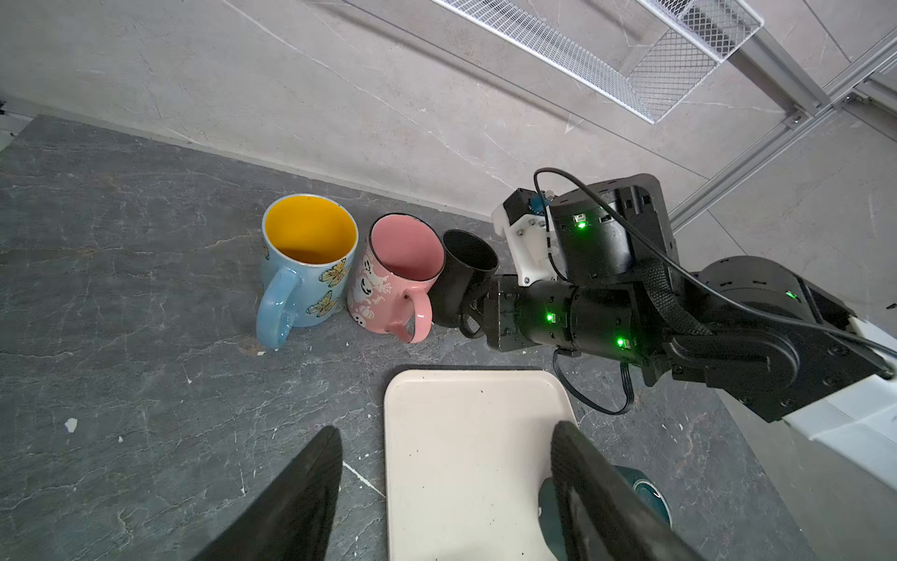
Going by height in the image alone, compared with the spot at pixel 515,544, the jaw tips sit higher.
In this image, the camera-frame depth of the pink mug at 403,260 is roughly 15.3 inches.
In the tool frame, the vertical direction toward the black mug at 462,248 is down.
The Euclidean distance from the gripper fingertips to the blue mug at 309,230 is 11.8 inches.
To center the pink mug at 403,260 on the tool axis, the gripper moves 2.0 inches left and 3.2 inches down.
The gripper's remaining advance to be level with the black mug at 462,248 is 12.6 inches.
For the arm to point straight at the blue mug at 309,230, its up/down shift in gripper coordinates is 1.3 inches down.
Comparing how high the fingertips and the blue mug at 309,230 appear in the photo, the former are lower.
